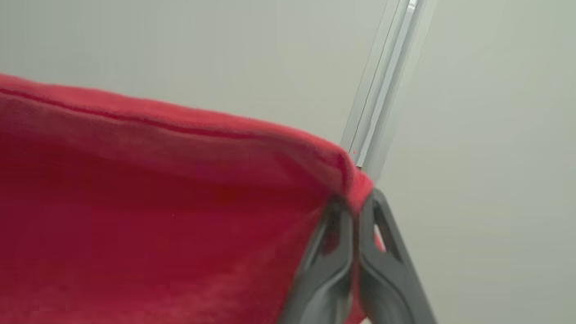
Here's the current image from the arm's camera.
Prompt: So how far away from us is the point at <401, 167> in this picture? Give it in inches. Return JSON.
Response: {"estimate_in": 24.8}

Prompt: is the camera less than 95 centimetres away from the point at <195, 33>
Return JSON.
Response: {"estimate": true}

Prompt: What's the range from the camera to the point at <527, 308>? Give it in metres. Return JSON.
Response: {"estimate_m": 0.560}

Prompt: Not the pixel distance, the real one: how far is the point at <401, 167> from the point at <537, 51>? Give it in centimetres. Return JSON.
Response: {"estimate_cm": 28.5}

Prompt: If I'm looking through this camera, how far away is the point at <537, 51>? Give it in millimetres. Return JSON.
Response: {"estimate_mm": 590}

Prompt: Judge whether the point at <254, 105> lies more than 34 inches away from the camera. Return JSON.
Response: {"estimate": false}

